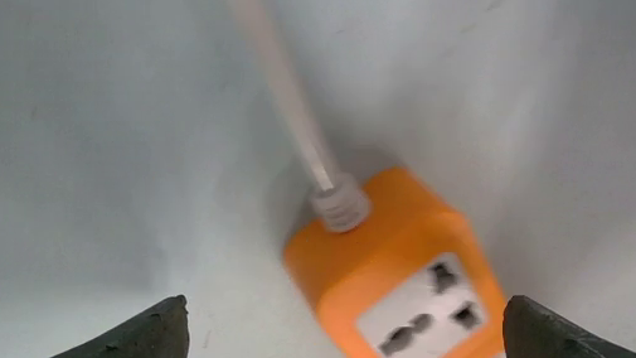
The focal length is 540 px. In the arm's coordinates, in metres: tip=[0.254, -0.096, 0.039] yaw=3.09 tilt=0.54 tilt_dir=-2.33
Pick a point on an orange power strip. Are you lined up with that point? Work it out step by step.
Orange power strip: pixel (396, 279)
Spot straight below the gripper: (344, 311)
Offset right in the picture ~ 0.015 m
Offset up in the picture ~ 0.007 m
Picture right, in the arm's axes = (cos(yaw), sin(yaw)) = (cos(3.09), sin(3.09)) = (-0.999, 0.052)
Picture up, in the arm's axes = (-sin(yaw), cos(yaw)) = (-0.052, -0.999)
Move = offset right * picture right + offset up * picture up = 0.015 * (-0.999, 0.052) + 0.007 * (-0.052, -0.999) = (-0.015, -0.006) m
Target = tip + move = (0.254, -0.096) + (-0.015, -0.006) = (0.239, -0.102) m
Distance to move = sqrt((-0.015)**2 + (-0.006)**2) = 0.016 m
Lined up (within 0.02 m)? 0.016 < 0.02, so yes
